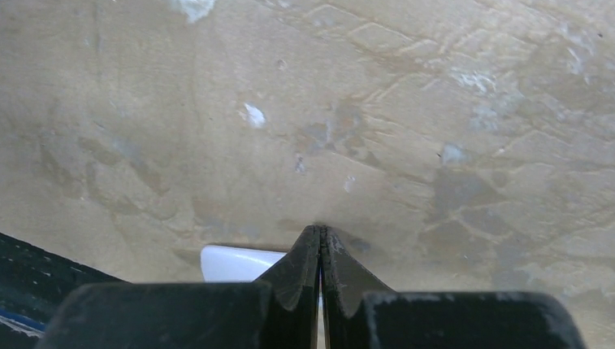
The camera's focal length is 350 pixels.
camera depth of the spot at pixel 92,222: 17.2 cm
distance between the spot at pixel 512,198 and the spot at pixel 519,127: 2.8 cm
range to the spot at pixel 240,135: 14.2 cm
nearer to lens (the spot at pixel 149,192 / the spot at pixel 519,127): the spot at pixel 519,127
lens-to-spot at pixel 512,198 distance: 13.2 cm
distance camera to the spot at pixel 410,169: 13.5 cm
